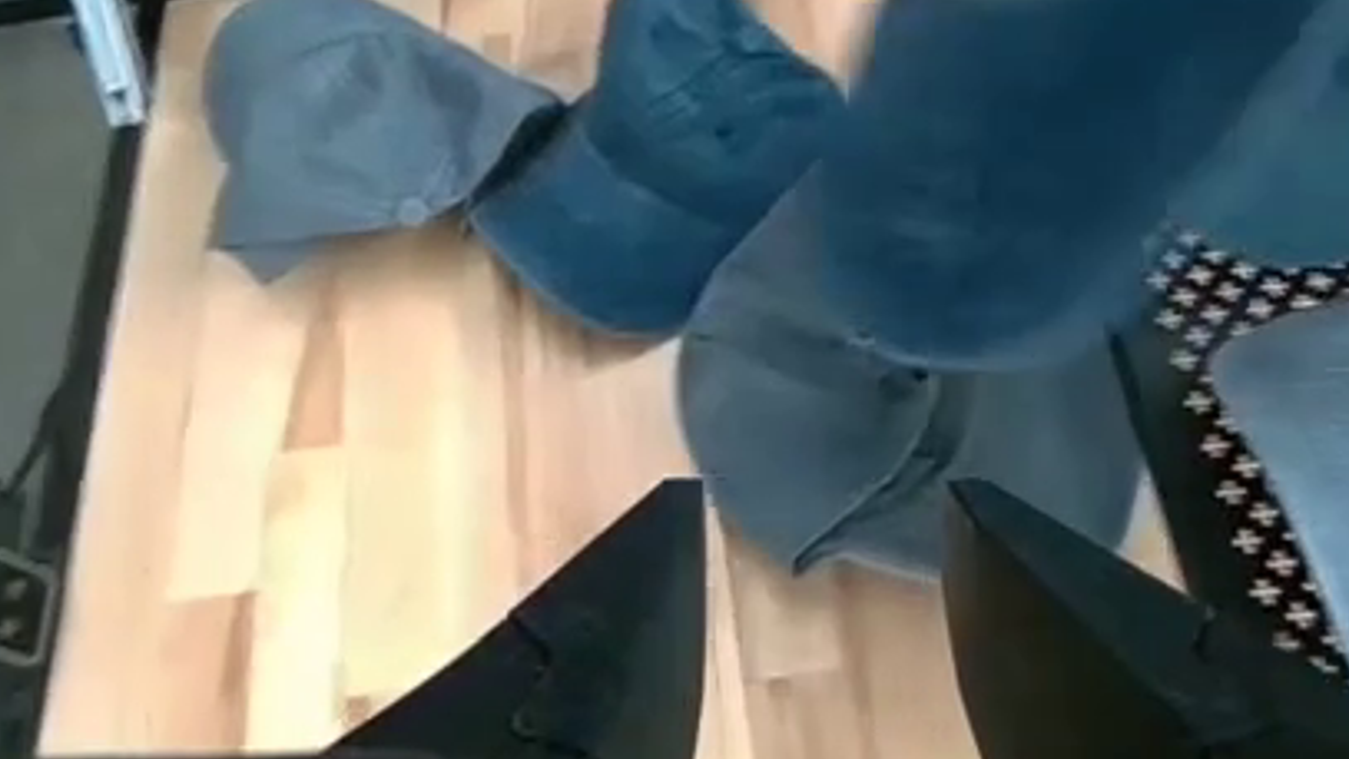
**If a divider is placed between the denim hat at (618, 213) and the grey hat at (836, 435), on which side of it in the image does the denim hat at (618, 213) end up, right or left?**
left

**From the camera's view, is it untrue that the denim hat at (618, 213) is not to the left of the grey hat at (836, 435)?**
yes

